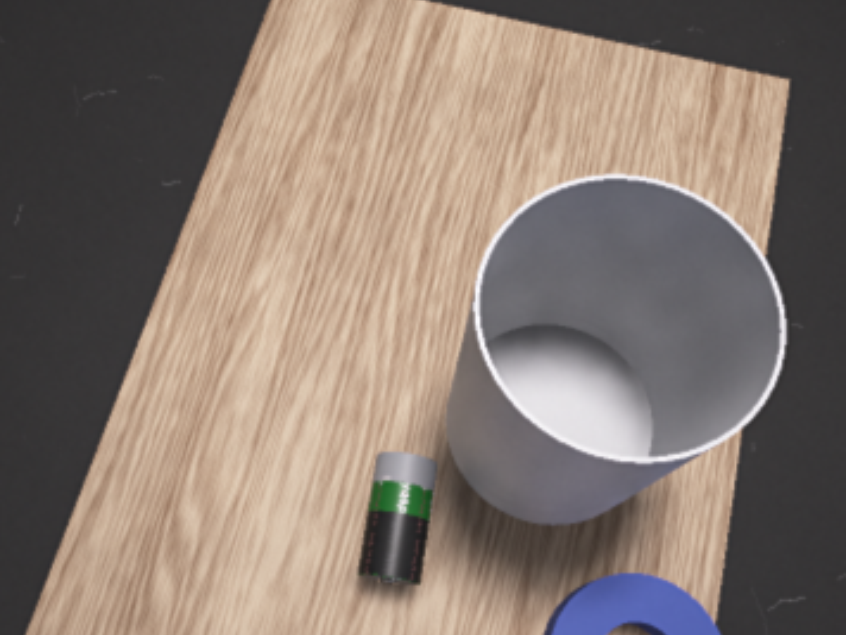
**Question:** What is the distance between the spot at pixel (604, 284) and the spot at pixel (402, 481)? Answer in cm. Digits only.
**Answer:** 11.2

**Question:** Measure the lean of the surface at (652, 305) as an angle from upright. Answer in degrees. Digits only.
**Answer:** 0

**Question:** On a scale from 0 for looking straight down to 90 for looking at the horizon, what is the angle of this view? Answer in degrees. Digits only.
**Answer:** 23

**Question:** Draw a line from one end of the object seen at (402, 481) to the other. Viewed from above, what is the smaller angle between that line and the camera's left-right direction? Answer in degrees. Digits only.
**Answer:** 82

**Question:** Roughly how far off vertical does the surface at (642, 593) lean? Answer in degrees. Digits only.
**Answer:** 90

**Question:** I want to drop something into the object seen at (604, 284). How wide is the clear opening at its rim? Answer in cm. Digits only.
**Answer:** 8.9

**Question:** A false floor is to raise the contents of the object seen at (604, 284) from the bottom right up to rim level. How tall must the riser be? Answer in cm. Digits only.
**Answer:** 12.0

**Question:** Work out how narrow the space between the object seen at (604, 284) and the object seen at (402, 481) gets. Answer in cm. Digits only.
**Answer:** 1.0

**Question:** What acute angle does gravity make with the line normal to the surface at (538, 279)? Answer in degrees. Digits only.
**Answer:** 90

